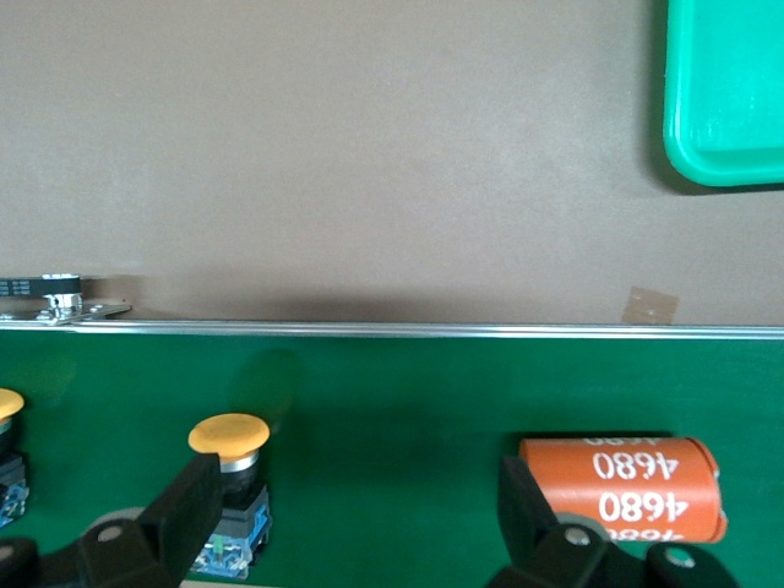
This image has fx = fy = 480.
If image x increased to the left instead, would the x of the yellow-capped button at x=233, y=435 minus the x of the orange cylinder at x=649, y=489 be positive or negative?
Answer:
positive
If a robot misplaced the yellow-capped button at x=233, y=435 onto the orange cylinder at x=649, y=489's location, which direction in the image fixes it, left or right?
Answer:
left
